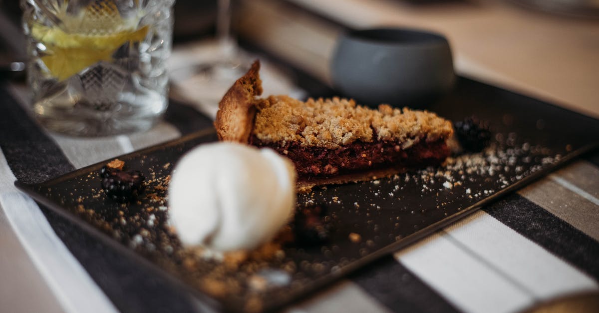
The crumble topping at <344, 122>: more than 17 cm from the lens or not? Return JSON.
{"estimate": true}
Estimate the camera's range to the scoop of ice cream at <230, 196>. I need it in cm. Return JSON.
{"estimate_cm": 31.4}
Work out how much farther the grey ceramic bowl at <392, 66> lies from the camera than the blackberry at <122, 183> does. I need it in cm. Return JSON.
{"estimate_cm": 9.7}
